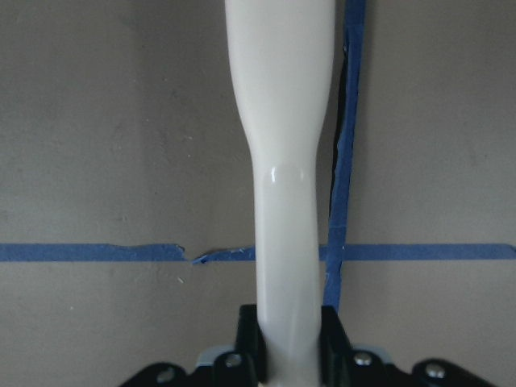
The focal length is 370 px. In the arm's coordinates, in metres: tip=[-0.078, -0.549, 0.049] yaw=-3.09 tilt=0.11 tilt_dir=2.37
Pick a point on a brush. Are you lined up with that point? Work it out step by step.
Brush: pixel (283, 122)
Where the gripper would land: (288, 331)
Error right in the image ≈ -0.002 m
Error up in the image ≈ 0.087 m
Image right, in the arm's axes = (cos(yaw), sin(yaw)) = (cos(-3.09), sin(-3.09)) = (-0.999, -0.052)
Image up, in the arm's axes = (-sin(yaw), cos(yaw)) = (0.052, -0.999)
Move = error right * image right + error up * image up = -0.002 * (-0.999, -0.052) + 0.087 * (0.052, -0.999) = (0.007, -0.087) m
New position = tip + move = (-0.078, -0.549) + (0.007, -0.087) = (-0.071, -0.636) m
Distance to move = sqrt(0.007^2 + (-0.087)^2) = 0.087 m
Lined up (within 0.02 m)? 0.087 >= 0.02, so no
